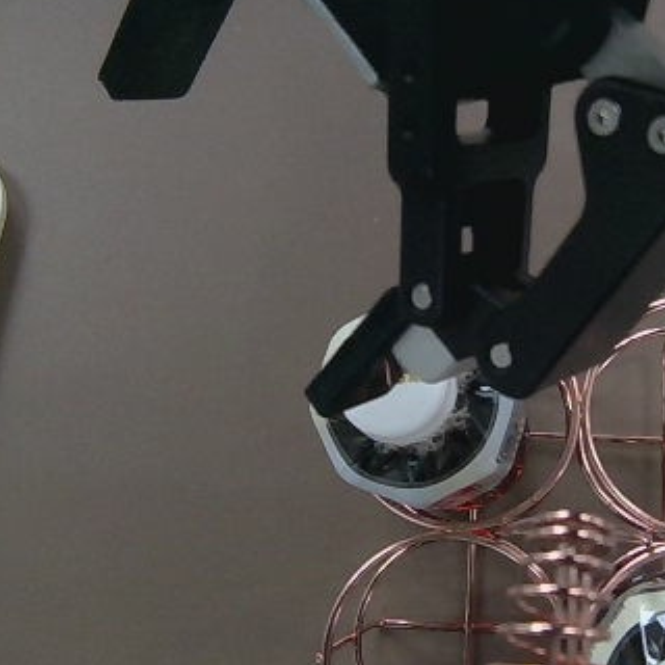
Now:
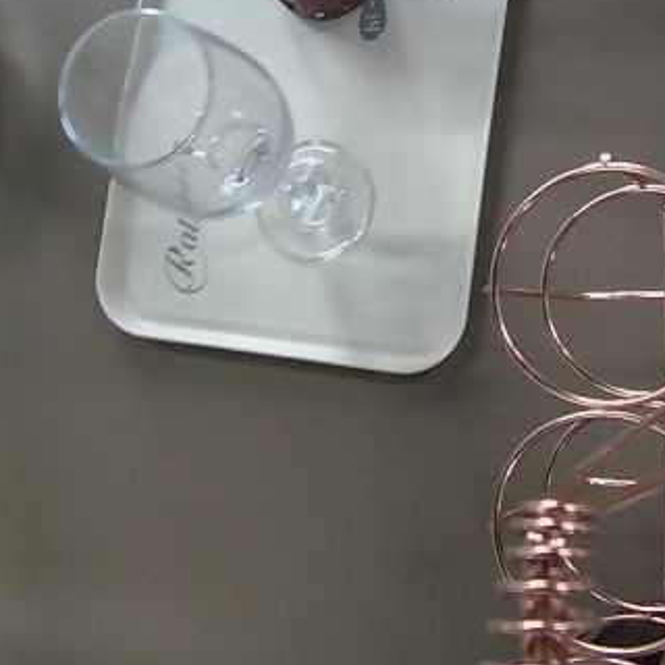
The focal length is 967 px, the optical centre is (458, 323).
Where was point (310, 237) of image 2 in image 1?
out of view
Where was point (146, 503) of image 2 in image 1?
out of view
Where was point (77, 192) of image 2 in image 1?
out of view
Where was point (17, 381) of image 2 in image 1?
out of view
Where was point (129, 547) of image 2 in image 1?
out of view
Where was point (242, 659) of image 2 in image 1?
out of view
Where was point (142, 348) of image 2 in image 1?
out of view
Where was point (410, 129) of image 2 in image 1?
out of view
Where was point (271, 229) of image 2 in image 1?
out of view
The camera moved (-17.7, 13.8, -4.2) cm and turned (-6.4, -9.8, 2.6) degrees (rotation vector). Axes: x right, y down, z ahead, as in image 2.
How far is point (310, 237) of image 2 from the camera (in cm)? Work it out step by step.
Same point in image 1: out of view, so can't triangulate
Depth ≈ 54.7 cm
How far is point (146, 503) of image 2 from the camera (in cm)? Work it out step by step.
Same point in image 1: out of view, so can't triangulate
Depth ≈ 55.8 cm
